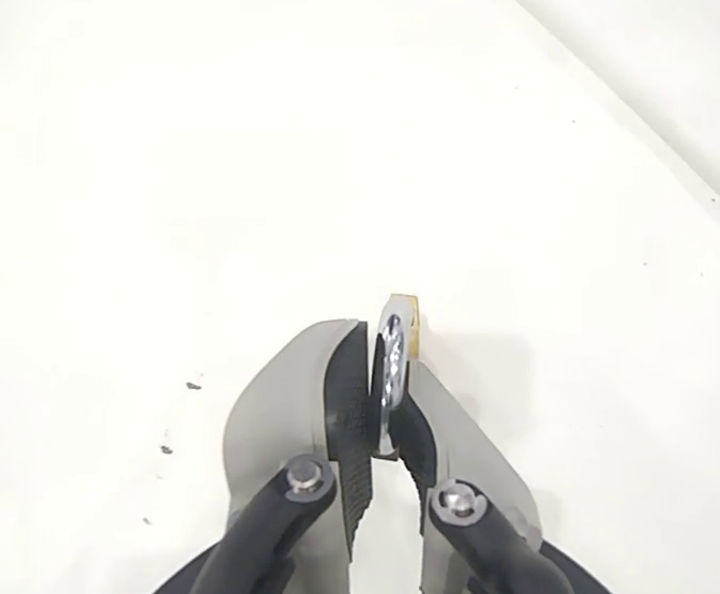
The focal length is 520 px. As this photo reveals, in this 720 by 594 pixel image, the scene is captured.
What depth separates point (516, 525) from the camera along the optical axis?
8.3cm

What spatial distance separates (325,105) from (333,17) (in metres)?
0.029

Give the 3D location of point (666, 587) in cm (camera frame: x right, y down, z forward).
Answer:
(10.2, 9.5, 15.0)

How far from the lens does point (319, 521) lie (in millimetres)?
80

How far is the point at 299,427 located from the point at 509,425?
3.56 inches

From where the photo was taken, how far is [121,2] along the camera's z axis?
0.187m

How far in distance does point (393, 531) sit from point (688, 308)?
0.121m

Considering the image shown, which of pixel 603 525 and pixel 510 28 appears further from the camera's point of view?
pixel 510 28

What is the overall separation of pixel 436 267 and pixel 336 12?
0.090m

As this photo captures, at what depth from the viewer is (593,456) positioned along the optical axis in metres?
0.157

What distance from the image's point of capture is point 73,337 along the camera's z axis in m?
0.175

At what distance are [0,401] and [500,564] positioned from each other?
177mm

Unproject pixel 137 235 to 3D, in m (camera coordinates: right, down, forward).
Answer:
(-0.074, -0.020, 0.177)

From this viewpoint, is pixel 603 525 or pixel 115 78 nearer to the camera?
pixel 603 525

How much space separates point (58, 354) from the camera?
0.573ft

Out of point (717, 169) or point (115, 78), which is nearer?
point (717, 169)

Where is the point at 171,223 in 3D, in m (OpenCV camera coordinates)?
(-0.062, -0.024, 0.177)

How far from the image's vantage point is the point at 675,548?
5.95 inches

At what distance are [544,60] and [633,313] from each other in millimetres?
87

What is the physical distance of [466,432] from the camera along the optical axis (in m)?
0.102

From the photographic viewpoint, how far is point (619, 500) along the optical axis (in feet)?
0.507
